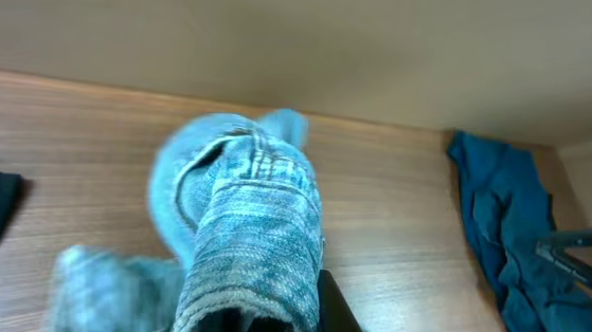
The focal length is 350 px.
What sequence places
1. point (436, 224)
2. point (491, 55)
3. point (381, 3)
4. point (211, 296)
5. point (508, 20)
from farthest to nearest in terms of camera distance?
point (436, 224) → point (491, 55) → point (508, 20) → point (381, 3) → point (211, 296)

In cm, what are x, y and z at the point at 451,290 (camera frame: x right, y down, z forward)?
(24.0, 19.1, 51.6)

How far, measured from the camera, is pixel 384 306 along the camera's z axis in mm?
456

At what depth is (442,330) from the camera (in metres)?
0.480

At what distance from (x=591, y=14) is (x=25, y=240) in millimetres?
629

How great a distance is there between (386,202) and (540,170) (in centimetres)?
47.2

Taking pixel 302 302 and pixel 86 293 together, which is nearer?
pixel 302 302

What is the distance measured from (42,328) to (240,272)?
0.327m

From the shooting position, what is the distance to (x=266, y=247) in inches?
3.43

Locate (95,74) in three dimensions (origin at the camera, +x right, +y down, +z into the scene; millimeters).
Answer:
(-222, -102, 388)

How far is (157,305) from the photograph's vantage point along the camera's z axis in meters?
0.314

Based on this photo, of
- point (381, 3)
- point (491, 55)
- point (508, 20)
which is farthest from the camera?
point (491, 55)

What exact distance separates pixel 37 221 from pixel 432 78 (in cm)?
48.9

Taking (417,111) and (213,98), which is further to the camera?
(417,111)

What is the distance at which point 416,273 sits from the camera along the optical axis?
1.639 feet

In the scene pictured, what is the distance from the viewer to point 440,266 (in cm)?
52.3

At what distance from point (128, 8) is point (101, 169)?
0.168 meters

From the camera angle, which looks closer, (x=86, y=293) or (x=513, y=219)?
(x=86, y=293)

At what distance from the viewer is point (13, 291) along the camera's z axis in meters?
0.305

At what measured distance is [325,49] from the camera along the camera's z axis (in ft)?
1.276

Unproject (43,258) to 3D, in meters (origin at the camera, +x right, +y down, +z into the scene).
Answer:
(-0.232, 0.085, 0.323)

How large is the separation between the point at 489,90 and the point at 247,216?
53.9cm

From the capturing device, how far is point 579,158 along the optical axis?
0.777 m
